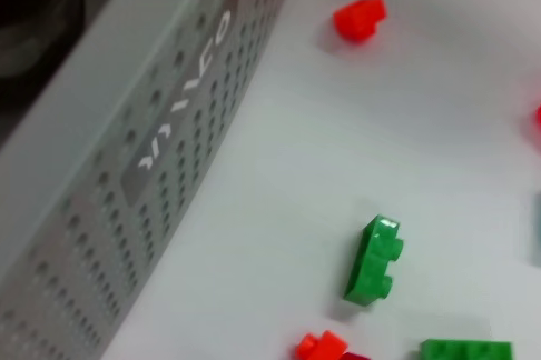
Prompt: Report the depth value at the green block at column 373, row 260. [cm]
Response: 24.9cm.

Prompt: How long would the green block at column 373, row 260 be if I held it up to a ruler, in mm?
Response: My estimate is 34mm.

